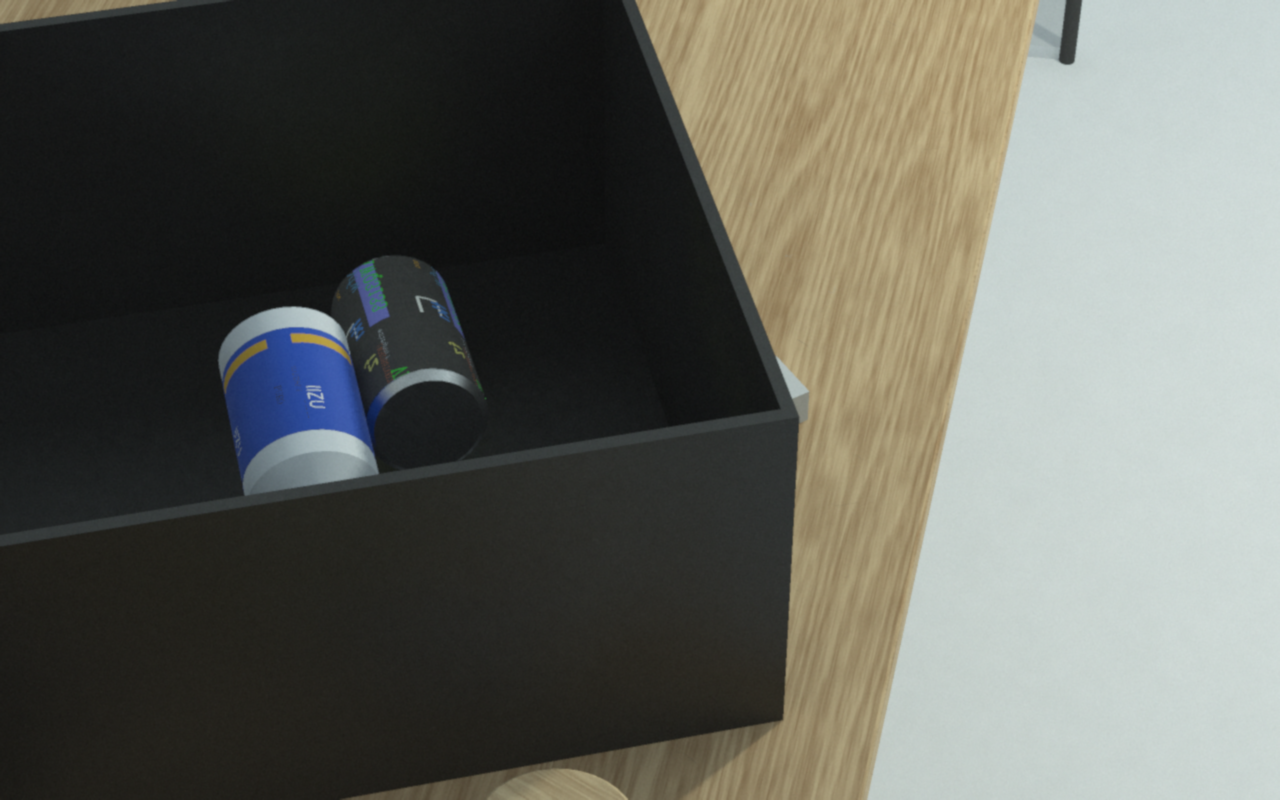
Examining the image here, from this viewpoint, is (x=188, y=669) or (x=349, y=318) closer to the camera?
(x=188, y=669)

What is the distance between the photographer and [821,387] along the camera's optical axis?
1.765m

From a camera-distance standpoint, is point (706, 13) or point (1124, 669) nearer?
point (706, 13)

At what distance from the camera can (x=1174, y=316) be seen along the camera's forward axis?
2.976 metres

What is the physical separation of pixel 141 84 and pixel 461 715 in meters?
0.424

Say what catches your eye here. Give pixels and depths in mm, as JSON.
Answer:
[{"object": "can", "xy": [410, 363], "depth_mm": 1577}]

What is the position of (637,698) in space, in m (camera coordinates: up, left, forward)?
(-0.153, 0.001, 1.540)

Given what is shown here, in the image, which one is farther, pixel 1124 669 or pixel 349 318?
pixel 1124 669

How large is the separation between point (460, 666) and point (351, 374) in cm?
18.1

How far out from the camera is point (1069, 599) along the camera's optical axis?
2.700m

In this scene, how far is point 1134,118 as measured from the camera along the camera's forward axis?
3205 mm

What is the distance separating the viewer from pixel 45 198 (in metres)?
1.732

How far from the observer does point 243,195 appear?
5.787 feet

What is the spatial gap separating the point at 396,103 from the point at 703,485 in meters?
0.405

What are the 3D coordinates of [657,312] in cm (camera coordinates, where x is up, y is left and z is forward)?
(5.0, -1.0, 171.5)

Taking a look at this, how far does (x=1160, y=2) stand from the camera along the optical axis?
3.357 m

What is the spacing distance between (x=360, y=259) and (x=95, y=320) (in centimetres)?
16.2

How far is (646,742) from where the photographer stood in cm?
156.6
